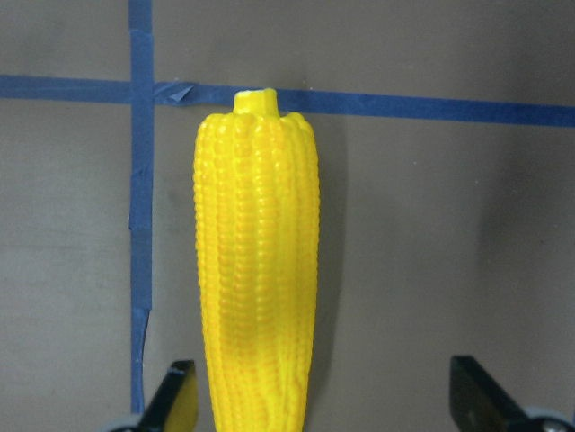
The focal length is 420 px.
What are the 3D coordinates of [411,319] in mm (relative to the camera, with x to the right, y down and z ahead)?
(61, 50, 206)

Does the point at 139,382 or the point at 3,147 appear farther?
the point at 139,382

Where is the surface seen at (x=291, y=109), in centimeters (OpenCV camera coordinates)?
(0.1, -4.8, 18.6)

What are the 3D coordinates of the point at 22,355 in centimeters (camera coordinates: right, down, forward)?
(-12.6, 6.6, 19.7)

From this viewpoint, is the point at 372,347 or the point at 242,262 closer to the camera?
the point at 242,262

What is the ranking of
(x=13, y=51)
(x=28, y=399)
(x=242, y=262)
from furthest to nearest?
(x=28, y=399) → (x=13, y=51) → (x=242, y=262)

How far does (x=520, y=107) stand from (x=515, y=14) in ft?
0.134

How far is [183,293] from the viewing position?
0.646 feet

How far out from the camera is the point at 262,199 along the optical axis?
0.151 meters

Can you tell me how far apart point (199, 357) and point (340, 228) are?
0.093m

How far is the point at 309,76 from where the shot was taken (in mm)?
185

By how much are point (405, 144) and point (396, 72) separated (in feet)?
0.106

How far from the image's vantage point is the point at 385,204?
0.196m

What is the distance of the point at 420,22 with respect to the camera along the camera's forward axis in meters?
0.184

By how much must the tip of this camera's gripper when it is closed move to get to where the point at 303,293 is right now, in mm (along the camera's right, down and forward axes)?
(-6, -28, 5)

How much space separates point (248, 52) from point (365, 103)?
0.056 metres

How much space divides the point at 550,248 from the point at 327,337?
11.8 centimetres

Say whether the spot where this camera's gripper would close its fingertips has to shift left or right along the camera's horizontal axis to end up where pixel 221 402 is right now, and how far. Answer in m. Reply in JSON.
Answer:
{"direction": "left", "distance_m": 0.040}

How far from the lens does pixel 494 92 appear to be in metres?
0.191

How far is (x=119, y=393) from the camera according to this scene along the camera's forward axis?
20.3 cm

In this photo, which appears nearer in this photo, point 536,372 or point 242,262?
point 242,262

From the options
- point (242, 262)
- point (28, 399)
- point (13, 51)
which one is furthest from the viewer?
point (28, 399)

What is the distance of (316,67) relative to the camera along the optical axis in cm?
18.5

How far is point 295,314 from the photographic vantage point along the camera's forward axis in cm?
16.4

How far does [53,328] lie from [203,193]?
10.7 centimetres

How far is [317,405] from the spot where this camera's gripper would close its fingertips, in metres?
0.062

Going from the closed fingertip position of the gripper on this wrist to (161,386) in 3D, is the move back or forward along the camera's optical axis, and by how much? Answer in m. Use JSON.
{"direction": "back", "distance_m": 0.034}
